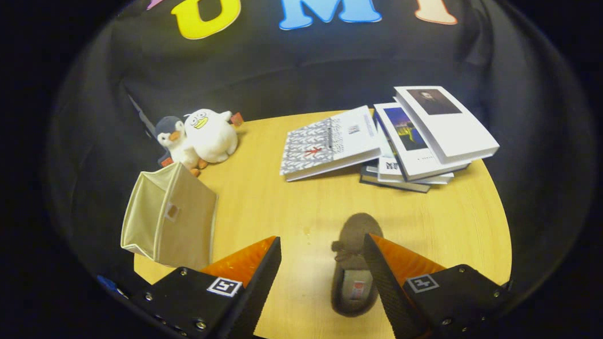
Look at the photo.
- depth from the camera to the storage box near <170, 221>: 30.9 cm
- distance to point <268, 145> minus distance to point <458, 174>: 24.2 cm
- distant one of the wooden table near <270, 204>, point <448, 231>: the wooden table near <270, 204>
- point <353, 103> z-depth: 69.2 cm
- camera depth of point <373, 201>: 39.3 cm
